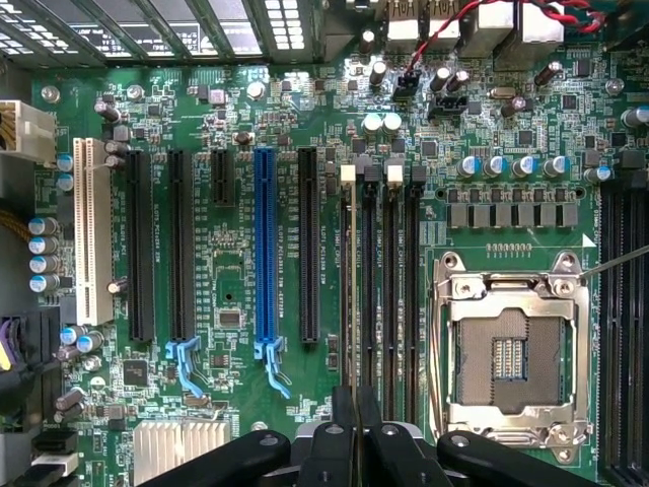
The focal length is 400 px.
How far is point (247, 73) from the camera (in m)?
0.193
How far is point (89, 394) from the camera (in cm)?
19.7
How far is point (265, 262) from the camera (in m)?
0.189
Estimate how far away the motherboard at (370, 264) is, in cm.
19.2
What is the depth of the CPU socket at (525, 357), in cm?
19.5
